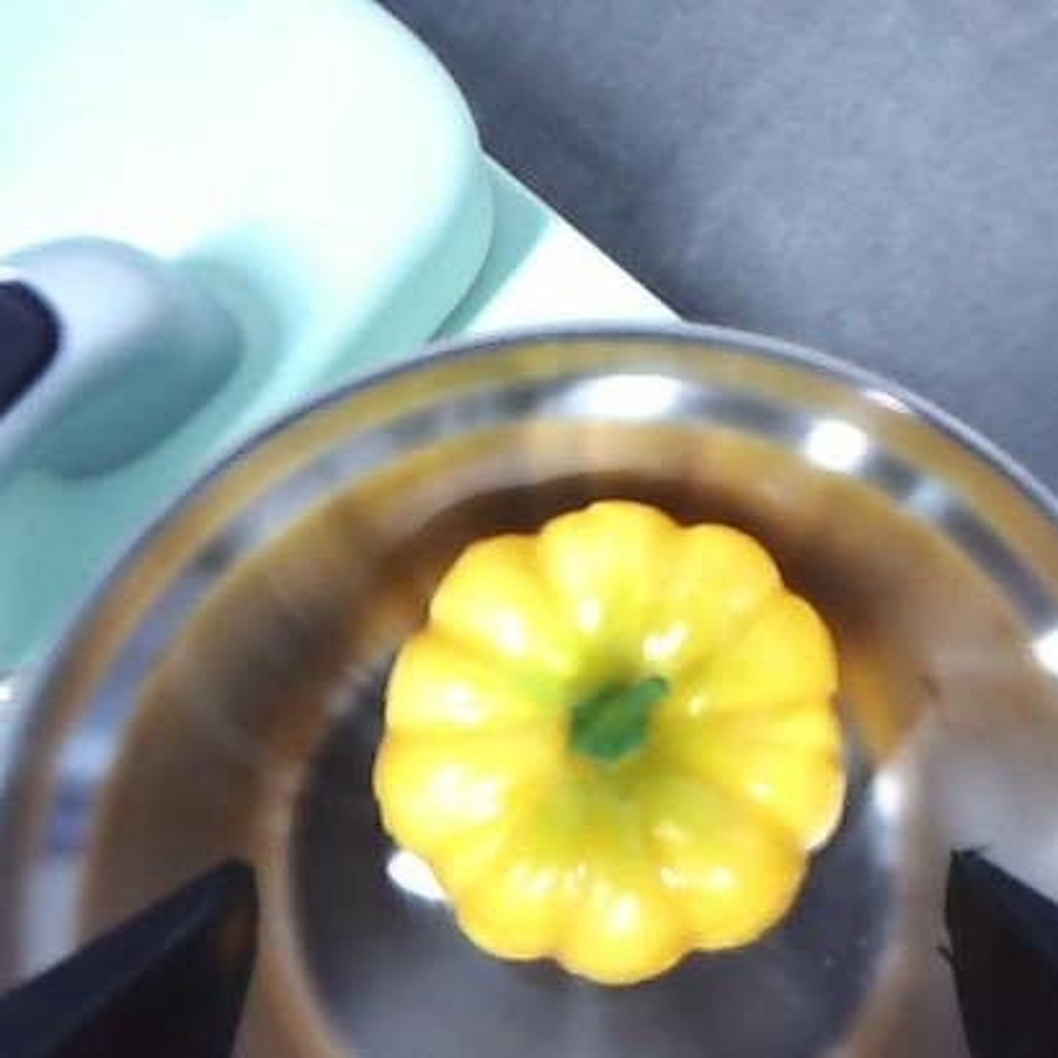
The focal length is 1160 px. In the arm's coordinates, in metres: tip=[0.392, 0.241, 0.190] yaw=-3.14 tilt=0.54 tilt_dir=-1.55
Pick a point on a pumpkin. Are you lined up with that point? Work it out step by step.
Pumpkin: pixel (610, 739)
Where the gripper would land: (605, 869)
Offset right in the image ≈ 0.000 m
Offset up in the image ≈ 0.019 m
Image right, in the arm's axes = (cos(yaw), sin(yaw)) = (cos(-3.14), sin(-3.14)) = (-1.000, -0.002)
Image up, in the arm's axes = (-sin(yaw), cos(yaw)) = (0.002, -1.000)
Move = offset right * image right + offset up * image up = 0.000 * (-1.000, -0.002) + 0.019 * (0.002, -1.000) = (0.000, -0.019) m
New position = tip + move = (0.392, 0.241) + (0.000, -0.019) = (0.392, 0.222) m
Length of the move = sqrt(0.000^2 + (-0.019)^2) = 0.019 m
Lined up (within 0.02 m)? 0.019 < 0.02, so yes
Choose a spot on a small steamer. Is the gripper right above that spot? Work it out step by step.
Small steamer: pixel (1043, 672)
Where the gripper would land: (605, 869)
Offset right in the image ≈ 0.056 m
Offset up in the image ≈ 0.027 m
Image right, in the arm's axes = (cos(yaw), sin(yaw)) = (cos(-3.14), sin(-3.14)) = (-1.000, -0.002)
Image up, in the arm's axes = (-sin(yaw), cos(yaw)) = (0.002, -1.000)
Move = offset right * image right + offset up * image up = 0.056 * (-1.000, -0.002) + 0.027 * (0.002, -1.000) = (-0.056, -0.027) m
New position = tip + move = (0.392, 0.241) + (-0.056, -0.027) = (0.336, 0.214) m
Length of the move = sqrt((-0.056)^2 + (-0.027)^2) = 0.062 m
Lined up (within 0.02 m)? 0.062 >= 0.02, so no
